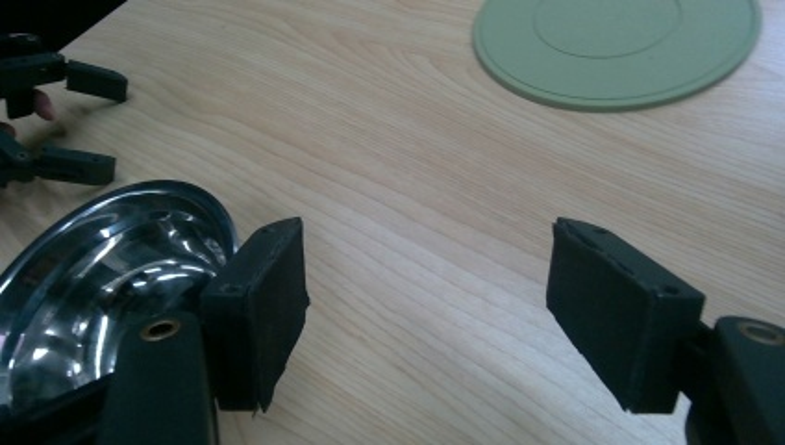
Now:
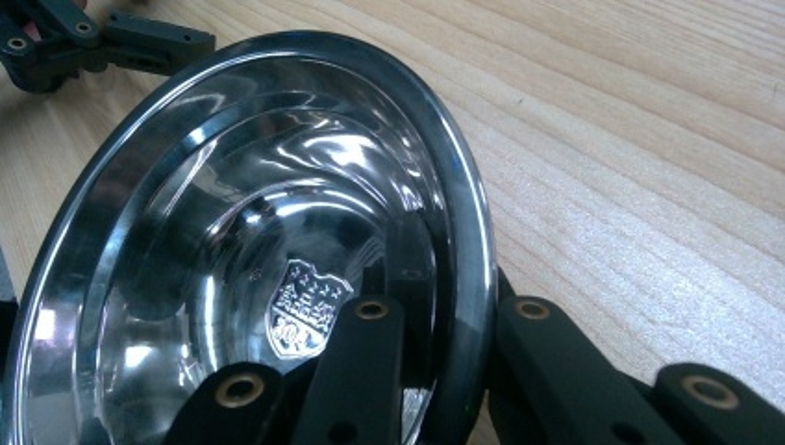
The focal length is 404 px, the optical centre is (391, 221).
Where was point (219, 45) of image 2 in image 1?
[118, 163]
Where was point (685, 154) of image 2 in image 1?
[360, 205]
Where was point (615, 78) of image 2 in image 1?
[335, 172]
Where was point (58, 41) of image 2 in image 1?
[3, 164]
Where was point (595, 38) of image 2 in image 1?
[329, 153]
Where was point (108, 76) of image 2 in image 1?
[29, 186]
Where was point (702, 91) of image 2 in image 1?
[369, 176]
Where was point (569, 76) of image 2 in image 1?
[315, 173]
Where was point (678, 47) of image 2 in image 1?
[362, 157]
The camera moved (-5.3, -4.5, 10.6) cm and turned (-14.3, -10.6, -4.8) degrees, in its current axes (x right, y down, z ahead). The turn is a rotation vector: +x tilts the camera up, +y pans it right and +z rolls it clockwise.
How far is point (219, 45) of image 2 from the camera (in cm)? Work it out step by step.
Match in image 1: (118, 163)
Lens distortion: small
Without the rotation = (118, 163) rotated by (14.3, 10.6, 4.8) degrees = (210, 46)
Parallax in x = 210 − 219 = -9 px, too small to triangulate
Depth ≈ 20.1 cm
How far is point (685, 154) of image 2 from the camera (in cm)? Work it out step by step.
Match in image 1: (360, 205)
Lens distortion: small
Without the rotation = (360, 205) rotated by (14.3, 10.6, 4.8) degrees = (441, 101)
Parallax in x = 441 − 685 = -244 px
Pixels from centre = 441 − 391 = 50 px
Depth = (focal length × move right − pixels from centre × move ahead) / parallax = (404 × (-5.3) − 50 × 10.6) / (-244) = (-2141.2 − 530) / (-244) = -2671.2 / (-244) = 10.9 cm
